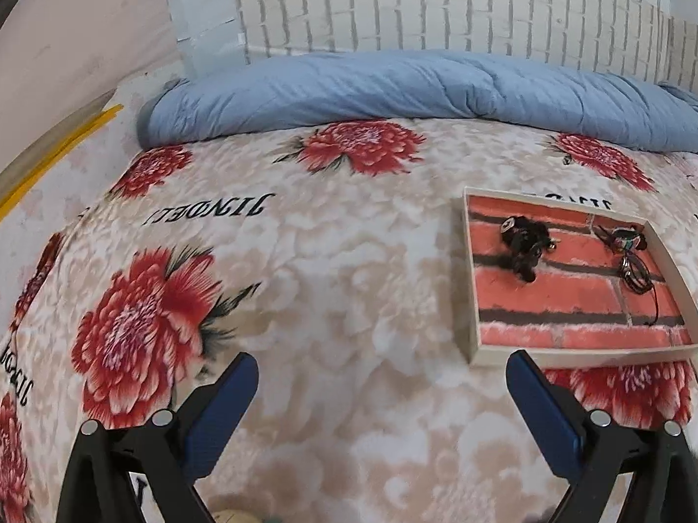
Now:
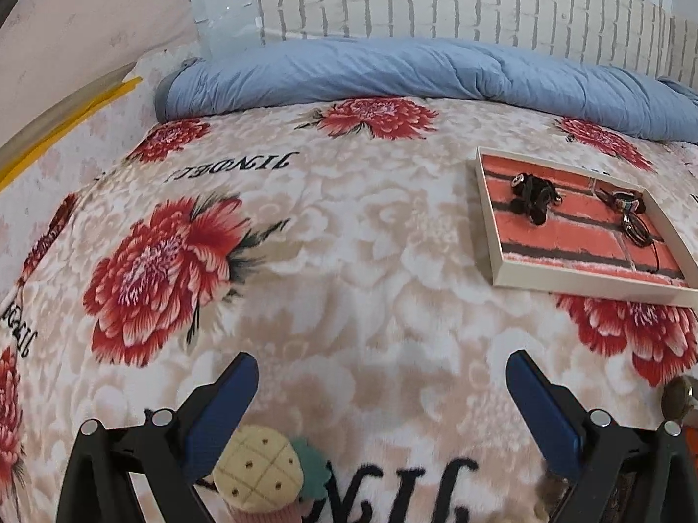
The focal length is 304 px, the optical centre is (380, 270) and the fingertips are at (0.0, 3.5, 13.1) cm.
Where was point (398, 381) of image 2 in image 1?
[365, 470]
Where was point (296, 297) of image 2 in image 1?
[265, 378]
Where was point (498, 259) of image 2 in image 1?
[475, 338]
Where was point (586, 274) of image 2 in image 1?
[574, 348]
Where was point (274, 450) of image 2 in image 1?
out of view
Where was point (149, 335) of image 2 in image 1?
[132, 405]
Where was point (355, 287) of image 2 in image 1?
[324, 369]
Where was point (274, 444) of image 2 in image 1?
out of view
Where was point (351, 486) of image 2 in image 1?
out of view
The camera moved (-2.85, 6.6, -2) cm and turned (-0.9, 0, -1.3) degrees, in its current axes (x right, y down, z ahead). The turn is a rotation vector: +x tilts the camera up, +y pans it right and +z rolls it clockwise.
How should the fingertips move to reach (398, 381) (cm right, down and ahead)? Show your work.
Same point in image 1: (365, 470)
Lens distortion: too large to triangulate
Depth ≈ 21.2 cm
Right of the camera ≈ 1.3 cm
Down from the camera ≈ 8.1 cm
From the fingertips = (right, down, depth) − fingertips = (1.3, 8.1, 21.2) − (0.0, 3.5, 13.1) = (1.3, 4.6, 8.1) cm
Between the fingers? no
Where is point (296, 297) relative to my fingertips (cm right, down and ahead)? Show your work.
Same point in image 1: (265, 378)
Lens distortion: too large to triangulate
Depth ≈ 26.5 cm
Right of the camera ≈ -7.6 cm
Down from the camera ≈ 2.4 cm
From the fingertips = (right, down, depth) − fingertips = (-7.6, 2.4, 26.5) − (0.0, 3.5, 13.1) = (-7.6, -1.1, 13.4) cm
Between the fingers? no
